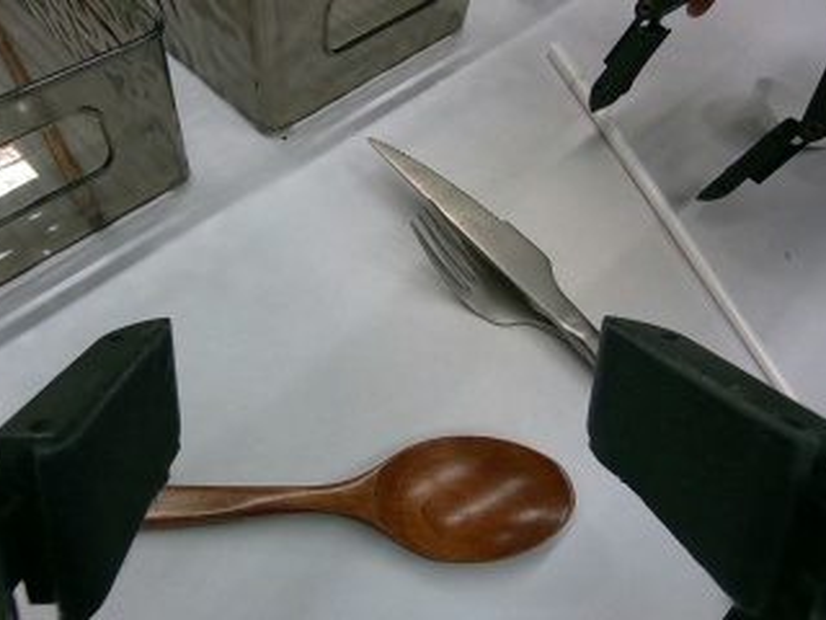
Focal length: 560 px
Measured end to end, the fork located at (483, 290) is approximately 2.5 inches.
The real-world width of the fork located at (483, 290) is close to 0.8 inches.
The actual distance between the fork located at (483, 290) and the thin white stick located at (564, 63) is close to 6.7 inches.
